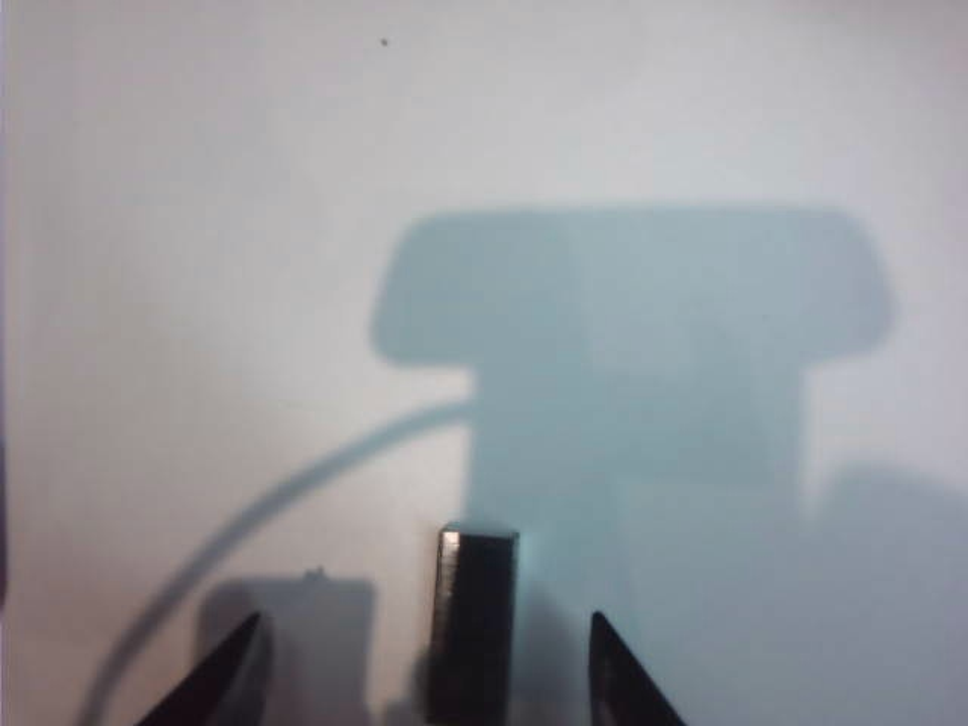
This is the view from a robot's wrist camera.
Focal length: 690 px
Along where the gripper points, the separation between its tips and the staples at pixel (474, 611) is 1.0 centimeters.
